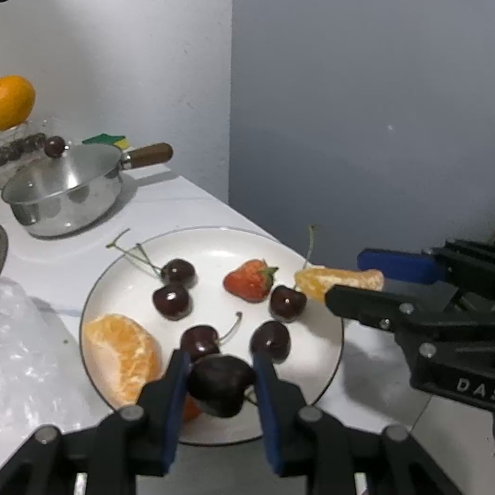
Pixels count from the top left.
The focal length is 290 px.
<question>Which direction should a lid resting on the whole orange @ (7, 104) be shifted in the image to cover the orange segment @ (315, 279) instead, left or right?</question>
<answer>Right</answer>
<question>To have a horizontal scan of the image reach the orange segment only after the whole orange @ (7, 104), should it begin at the left or right edge?</question>
<answer>Left</answer>
<question>In standard image coordinates, where y grows downward, which of the saucepan or the orange segment has the smaller y value?</question>
<answer>The saucepan</answer>
<question>For a viewer looking at a mirror reflection of this photo, which item sits on the left-hand side, the saucepan or the strawberry @ (250, 282)?</question>
<answer>The strawberry</answer>
<question>If the strawberry @ (250, 282) and the saucepan swapped places, which one would move rightward in the picture, the strawberry @ (250, 282) or the saucepan?</question>
<answer>The saucepan</answer>
<question>Gust hitting the white plate @ (125, 288) on its centre-facing side: would it move left or right in the photo?</question>
<answer>Left</answer>
